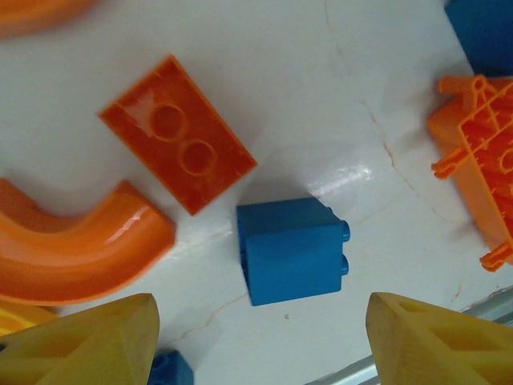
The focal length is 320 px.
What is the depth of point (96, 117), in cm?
12.2
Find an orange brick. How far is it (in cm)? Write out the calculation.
Position in the image: (164, 119)
Opposite edges: (135, 85), (223, 190)
Apparent size = √((223 - 135)² + (190 - 85)²) = 137 px
Real size ≈ 4.6 cm
Depth = focal length · real size / apparent size = 320 · 4.6 / 137 = 10.7 cm
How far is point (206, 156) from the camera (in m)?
0.11
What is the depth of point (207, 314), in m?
0.16
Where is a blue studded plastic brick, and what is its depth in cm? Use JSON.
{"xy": [291, 240], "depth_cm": 11.9}
